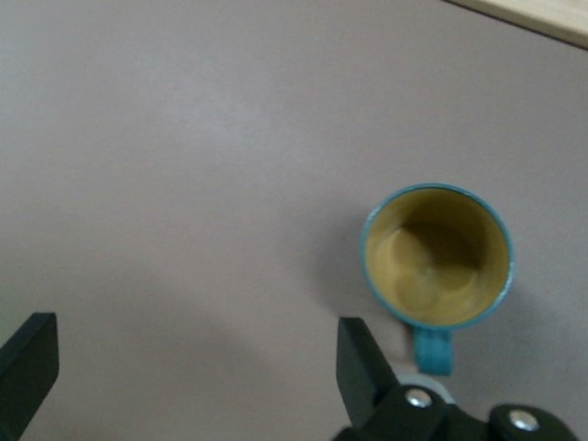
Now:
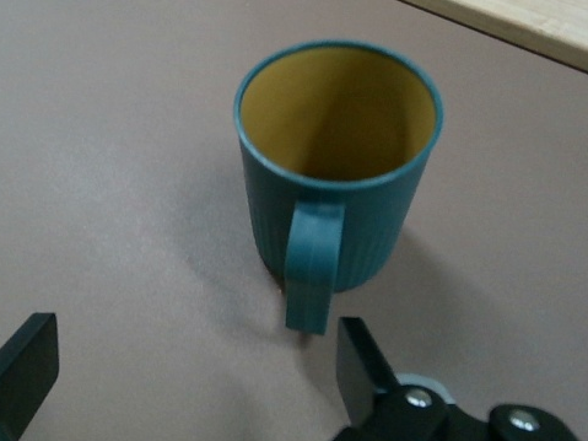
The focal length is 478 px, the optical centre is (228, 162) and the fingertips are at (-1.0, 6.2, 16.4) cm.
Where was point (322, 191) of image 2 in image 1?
[435, 330]
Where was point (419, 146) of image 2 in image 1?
[497, 260]
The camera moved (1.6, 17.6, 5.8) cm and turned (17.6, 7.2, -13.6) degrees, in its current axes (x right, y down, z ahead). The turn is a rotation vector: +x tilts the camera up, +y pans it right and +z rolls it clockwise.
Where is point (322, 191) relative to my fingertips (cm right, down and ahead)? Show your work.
Match in image 1: (435, 330)
Lens distortion: small
Corrected for the turn = (435, 330) rotated by (-17.6, -7.2, 13.6) degrees = (329, 555)
Shift in y = 555 - 191 = 364 px
Pixels from centre = 555 - 162 = 393 px
Depth = (focal length * move down - pixels from centre * move ahead) / shift = (478 * 17.6 - 393 * 5.8) / 364 = (8412.8 - 2279.4) / 364 = 6133.4 / 364 = 16.8 cm
Right of the camera = (x - centre x) * depth / focal length = (322 - 228) * 16.8 / 478 = 3.3 cm
Down from the camera = (y - centre y) * depth / focal length = (191 - 162) * 16.8 / 478 = 1.0 cm
From the fingertips = (right, down, depth) - fingertips = (3.3, 1.0, 16.8) - (-1.0, 6.2, 16.4) = (4.3, -5.2, 0.4) cm
If I closed now, would that point be between the fingertips? no
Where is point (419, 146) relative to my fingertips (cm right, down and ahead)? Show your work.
Match in image 1: (497, 260)
Lens distortion: small
Corrected for the turn = (497, 260) rotated by (-17.6, -7.2, 13.6) degrees = (403, 478)
Shift in y = 478 - 146 = 332 px
Pixels from centre = 478 - 162 = 316 px
Depth = (focal length * move down - pixels from centre * move ahead) / shift = (478 * 17.6 - 316 * 5.8) / 332 = (8412.8 - 1832.8) / 332 = 6580 / 332 = 19.8 cm
Right of the camera = (x - centre x) * depth / focal length = (419 - 228) * 19.8 / 478 = 7.9 cm
Down from the camera = (y - centre y) * depth / focal length = (146 - 162) * 19.8 / 478 = -0.7 cm
From the fingertips = (right, down, depth) - fingertips = (7.9, -0.7, 19.8) - (-1.0, 6.2, 16.4) = (8.9, -6.9, 3.4) cm
If I closed now, would that point be between the fingertips? no
